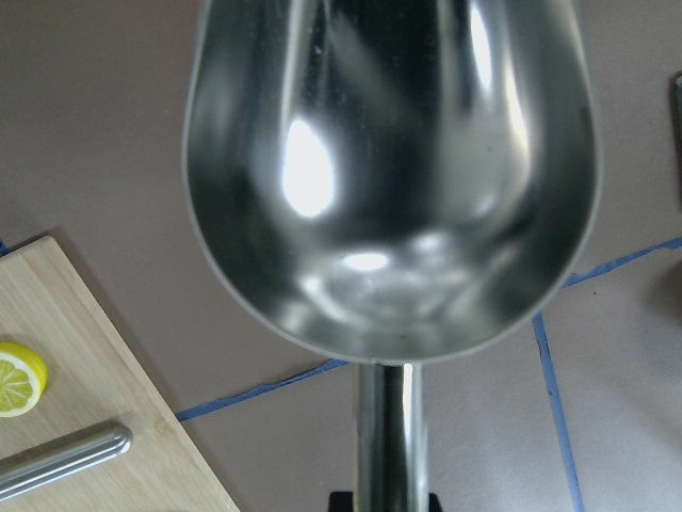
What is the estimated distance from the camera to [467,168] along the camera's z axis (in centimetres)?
10.9

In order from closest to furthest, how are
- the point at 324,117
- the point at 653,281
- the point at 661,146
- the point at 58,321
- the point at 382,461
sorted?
1. the point at 382,461
2. the point at 324,117
3. the point at 58,321
4. the point at 661,146
5. the point at 653,281

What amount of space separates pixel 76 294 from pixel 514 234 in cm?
36.5

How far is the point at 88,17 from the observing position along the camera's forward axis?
0.336m

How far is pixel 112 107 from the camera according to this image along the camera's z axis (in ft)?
1.165

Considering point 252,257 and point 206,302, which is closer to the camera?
point 252,257

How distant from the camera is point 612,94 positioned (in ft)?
1.289

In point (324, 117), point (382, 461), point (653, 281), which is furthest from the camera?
point (653, 281)

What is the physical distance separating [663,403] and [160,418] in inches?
19.24

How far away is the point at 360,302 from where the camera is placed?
102 mm

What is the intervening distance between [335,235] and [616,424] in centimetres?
51.6

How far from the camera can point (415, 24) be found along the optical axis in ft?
0.374

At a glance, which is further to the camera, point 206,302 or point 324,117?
point 206,302

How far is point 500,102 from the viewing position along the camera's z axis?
114mm

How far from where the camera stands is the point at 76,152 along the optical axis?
36.2cm

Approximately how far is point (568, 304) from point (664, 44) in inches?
8.87

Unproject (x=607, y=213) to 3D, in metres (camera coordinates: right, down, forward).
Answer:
(0.229, -0.035, 0.425)

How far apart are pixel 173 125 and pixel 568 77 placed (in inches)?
11.40

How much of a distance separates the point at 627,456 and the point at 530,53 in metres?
0.534

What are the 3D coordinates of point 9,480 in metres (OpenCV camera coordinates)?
(-0.272, 0.185, 0.399)

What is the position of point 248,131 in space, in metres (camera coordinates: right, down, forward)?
(-0.021, -0.028, 0.111)

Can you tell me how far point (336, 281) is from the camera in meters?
0.104

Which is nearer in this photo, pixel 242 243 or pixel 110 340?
pixel 242 243
